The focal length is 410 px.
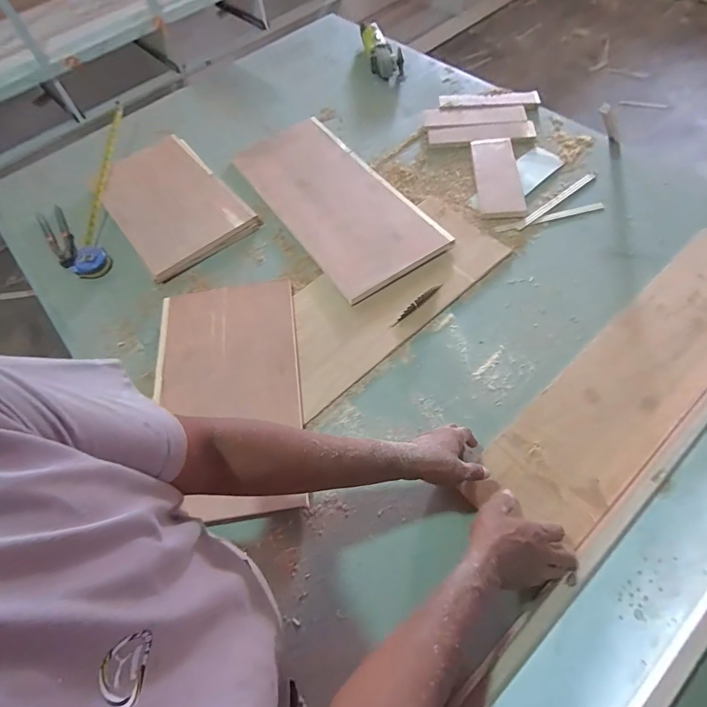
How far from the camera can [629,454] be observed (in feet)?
2.018

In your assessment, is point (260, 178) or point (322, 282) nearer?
point (322, 282)

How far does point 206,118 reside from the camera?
1332 millimetres

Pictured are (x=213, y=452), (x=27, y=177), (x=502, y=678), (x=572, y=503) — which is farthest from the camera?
(x=27, y=177)

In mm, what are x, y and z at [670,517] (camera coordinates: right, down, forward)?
(442, 228, 569)

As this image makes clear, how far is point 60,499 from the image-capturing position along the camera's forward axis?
8.85 inches

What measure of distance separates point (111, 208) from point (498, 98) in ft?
3.438

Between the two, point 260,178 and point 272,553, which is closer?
point 272,553

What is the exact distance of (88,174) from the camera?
1.112 m

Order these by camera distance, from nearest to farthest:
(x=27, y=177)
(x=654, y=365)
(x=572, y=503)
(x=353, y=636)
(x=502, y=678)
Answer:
1. (x=502, y=678)
2. (x=353, y=636)
3. (x=572, y=503)
4. (x=654, y=365)
5. (x=27, y=177)

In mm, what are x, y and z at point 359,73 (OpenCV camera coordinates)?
(20, -887, 1291)

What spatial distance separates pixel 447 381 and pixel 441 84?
952 mm

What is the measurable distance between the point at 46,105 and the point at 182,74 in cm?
68.0

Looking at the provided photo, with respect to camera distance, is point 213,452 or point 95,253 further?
point 95,253

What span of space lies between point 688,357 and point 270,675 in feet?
2.519

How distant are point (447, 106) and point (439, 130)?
0.278ft

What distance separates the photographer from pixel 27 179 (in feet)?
3.896

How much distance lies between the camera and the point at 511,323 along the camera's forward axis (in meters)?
0.760

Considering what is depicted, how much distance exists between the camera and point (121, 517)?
0.256m

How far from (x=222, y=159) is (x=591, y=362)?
1.317 m

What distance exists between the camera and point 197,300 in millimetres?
825

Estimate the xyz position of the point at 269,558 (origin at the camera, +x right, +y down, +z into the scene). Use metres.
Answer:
(-0.123, 0.301, 0.596)

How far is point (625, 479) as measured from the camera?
59.6 cm
